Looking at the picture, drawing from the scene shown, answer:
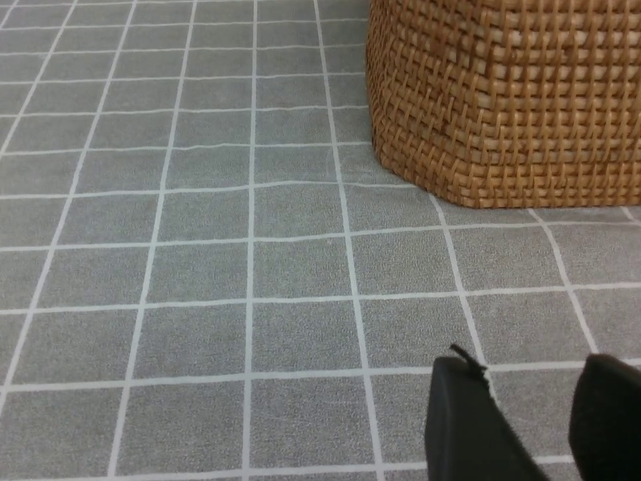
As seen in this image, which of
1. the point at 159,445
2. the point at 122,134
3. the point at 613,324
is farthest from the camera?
the point at 122,134

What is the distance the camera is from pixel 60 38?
46.2 cm

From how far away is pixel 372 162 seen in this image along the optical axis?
35.7 cm

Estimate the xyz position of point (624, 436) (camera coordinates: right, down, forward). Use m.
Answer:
(0.048, 0.031, 0.098)

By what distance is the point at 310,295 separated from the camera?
0.28 meters

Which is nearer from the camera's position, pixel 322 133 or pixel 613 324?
pixel 613 324

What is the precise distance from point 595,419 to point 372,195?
23.7 cm

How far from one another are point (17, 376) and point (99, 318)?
1.60 inches

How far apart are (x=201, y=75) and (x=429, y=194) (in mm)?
193

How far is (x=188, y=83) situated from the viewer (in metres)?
0.42

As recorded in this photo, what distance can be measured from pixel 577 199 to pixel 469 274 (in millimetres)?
80

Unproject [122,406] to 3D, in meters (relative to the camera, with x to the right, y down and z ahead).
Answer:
(-0.079, 0.067, 0.238)

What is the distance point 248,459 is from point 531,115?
0.20 metres

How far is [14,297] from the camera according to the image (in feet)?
0.91

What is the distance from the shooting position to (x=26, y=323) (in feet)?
0.87

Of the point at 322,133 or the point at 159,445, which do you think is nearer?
the point at 159,445

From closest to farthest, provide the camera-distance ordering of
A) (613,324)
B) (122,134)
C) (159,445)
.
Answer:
(159,445) → (613,324) → (122,134)

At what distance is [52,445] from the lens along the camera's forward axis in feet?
0.74

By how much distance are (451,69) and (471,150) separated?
42mm

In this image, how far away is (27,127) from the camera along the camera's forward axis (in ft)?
1.24

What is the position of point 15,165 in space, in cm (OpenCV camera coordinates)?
(-17.9, -4.4, 34.9)

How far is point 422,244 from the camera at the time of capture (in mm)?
308

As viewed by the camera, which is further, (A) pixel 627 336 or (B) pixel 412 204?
(B) pixel 412 204
